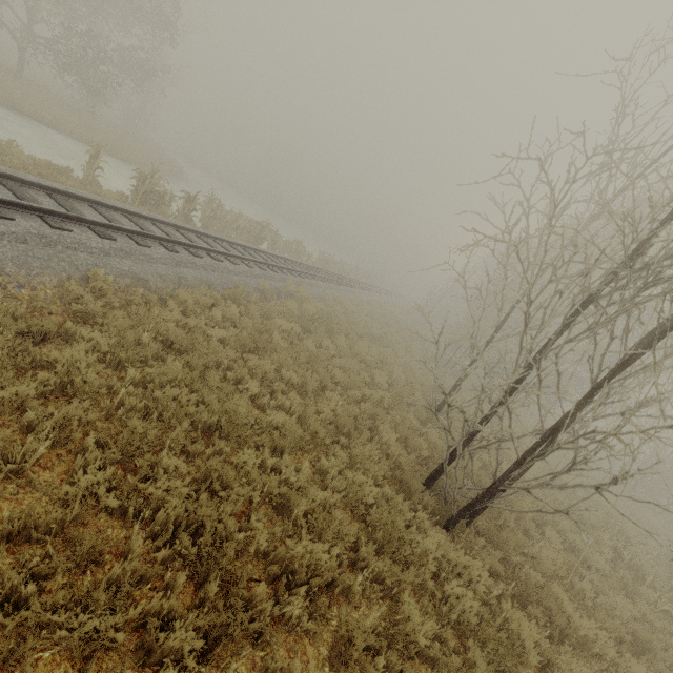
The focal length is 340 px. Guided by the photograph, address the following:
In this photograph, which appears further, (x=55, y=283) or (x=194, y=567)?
(x=55, y=283)

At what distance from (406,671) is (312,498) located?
2215mm

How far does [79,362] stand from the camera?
4.41m

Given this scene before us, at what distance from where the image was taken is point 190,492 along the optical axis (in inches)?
146

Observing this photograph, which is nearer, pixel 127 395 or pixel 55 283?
pixel 127 395

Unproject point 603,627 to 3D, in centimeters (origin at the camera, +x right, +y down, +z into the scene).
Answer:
(486, 530, 613)

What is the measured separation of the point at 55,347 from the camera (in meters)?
4.69

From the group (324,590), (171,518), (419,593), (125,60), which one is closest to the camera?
(171,518)

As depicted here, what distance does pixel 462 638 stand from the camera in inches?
182

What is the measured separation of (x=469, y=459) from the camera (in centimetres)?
762

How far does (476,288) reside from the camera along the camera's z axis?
1216 cm

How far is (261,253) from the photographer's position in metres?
17.3

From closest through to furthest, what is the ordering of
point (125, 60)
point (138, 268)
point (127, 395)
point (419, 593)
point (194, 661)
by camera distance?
point (194, 661) → point (127, 395) → point (419, 593) → point (138, 268) → point (125, 60)

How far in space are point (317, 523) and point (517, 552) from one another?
453 centimetres

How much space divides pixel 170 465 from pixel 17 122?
20.6 metres

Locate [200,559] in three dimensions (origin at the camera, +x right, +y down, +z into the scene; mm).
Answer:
(-1450, 2379, 3582)

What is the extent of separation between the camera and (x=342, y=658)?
337cm

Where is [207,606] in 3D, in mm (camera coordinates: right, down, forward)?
(-1211, 2536, 3164)

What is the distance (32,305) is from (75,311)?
1.87 ft

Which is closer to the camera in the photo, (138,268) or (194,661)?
(194,661)

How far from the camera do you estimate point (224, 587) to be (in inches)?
142

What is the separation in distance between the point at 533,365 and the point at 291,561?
4.90m

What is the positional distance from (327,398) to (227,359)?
3.07 meters
